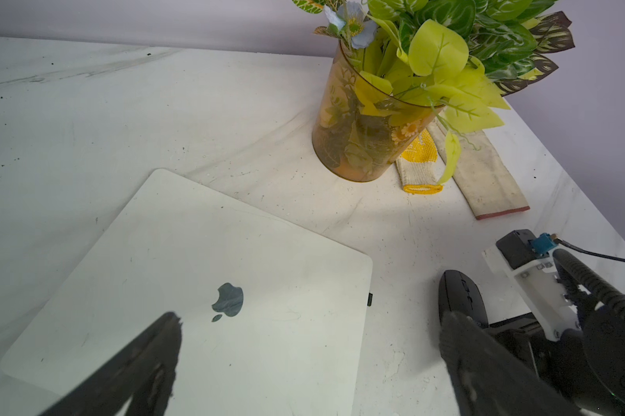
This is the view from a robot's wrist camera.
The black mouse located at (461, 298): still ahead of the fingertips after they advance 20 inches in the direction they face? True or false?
False.
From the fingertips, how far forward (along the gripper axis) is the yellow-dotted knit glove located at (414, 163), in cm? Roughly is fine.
37 centimetres.
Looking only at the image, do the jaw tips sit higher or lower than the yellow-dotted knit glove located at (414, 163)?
The jaw tips are lower in the image.
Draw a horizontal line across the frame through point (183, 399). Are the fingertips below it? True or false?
False.
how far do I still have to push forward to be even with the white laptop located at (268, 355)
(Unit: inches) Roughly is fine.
4 inches.
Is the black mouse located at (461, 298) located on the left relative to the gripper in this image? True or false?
False.
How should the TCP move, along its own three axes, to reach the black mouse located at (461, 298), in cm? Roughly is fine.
You'd move 19 centimetres right, 19 centimetres down and 17 centimetres forward.
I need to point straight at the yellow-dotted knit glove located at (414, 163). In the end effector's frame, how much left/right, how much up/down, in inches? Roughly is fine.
Go 7 inches right and 4 inches down.
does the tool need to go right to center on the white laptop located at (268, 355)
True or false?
False.
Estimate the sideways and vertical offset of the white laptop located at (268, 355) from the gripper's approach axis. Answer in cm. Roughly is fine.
Go 5 centimetres left and 18 centimetres down.
